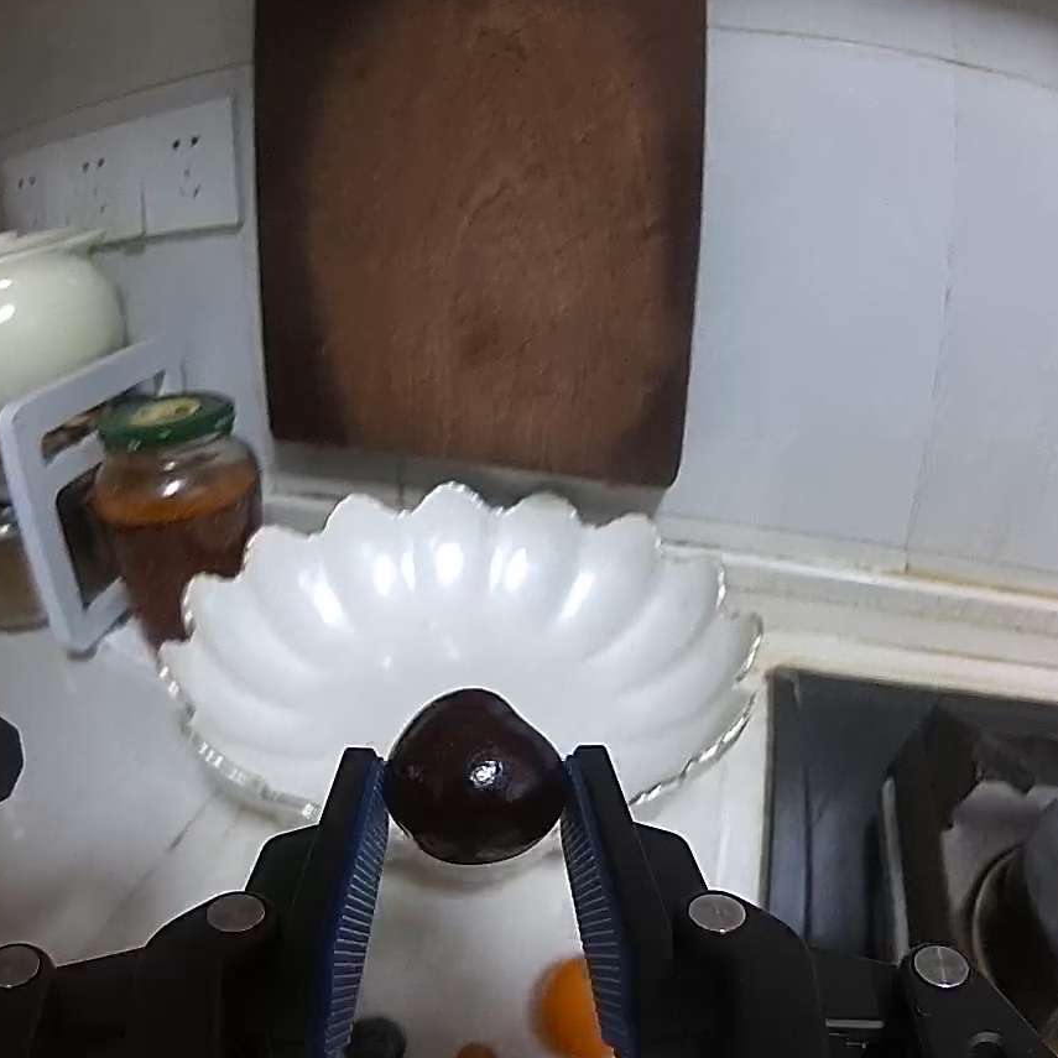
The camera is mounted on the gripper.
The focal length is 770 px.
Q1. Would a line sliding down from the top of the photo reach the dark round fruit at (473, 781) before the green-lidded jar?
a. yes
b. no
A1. b

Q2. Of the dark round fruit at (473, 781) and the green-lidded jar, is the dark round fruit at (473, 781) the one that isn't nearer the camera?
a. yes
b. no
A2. b

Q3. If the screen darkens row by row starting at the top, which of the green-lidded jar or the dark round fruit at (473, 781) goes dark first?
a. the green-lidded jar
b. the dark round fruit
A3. a

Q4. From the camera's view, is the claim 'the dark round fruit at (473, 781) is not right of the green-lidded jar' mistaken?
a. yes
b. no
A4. a

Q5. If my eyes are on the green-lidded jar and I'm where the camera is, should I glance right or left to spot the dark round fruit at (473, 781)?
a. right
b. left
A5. a

